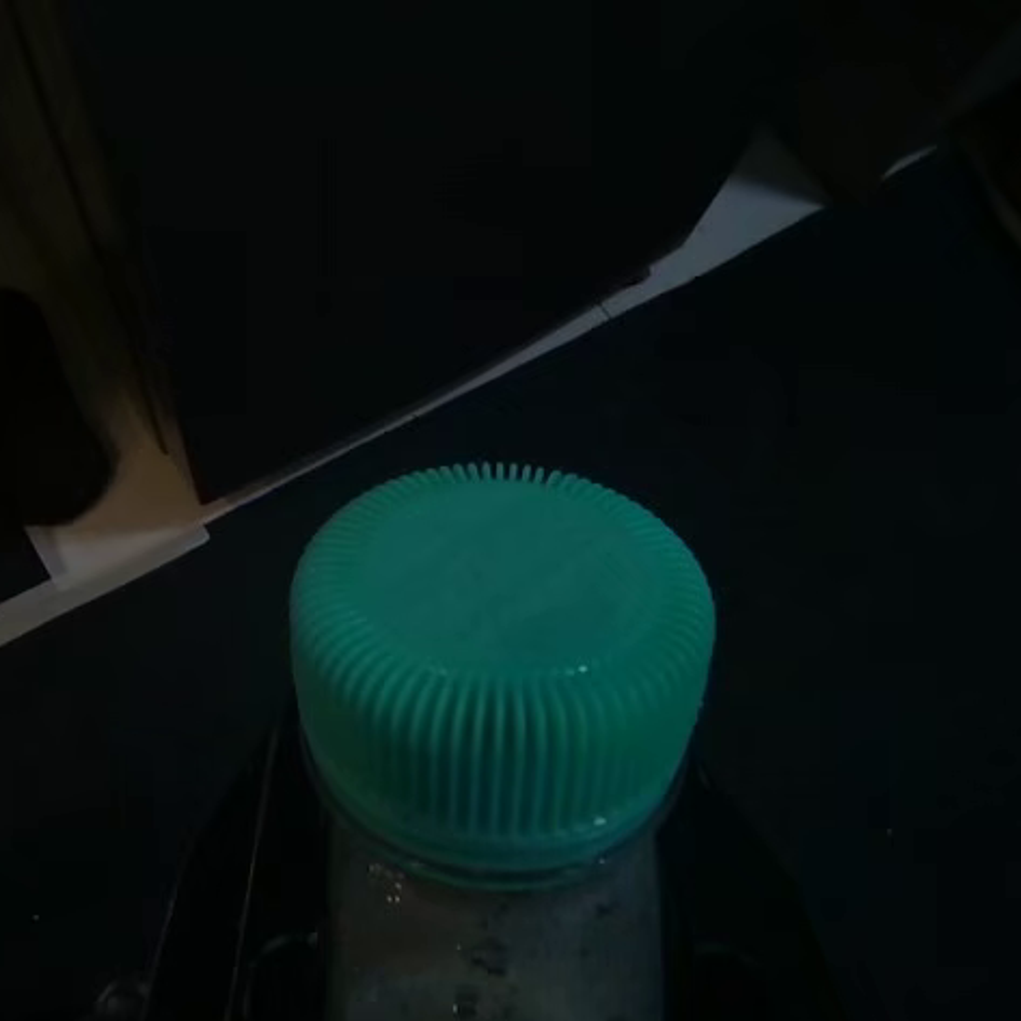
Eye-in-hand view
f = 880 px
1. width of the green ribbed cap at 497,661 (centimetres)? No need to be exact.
3 centimetres or so.
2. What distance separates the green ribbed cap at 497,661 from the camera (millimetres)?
Its depth is about 62 millimetres.
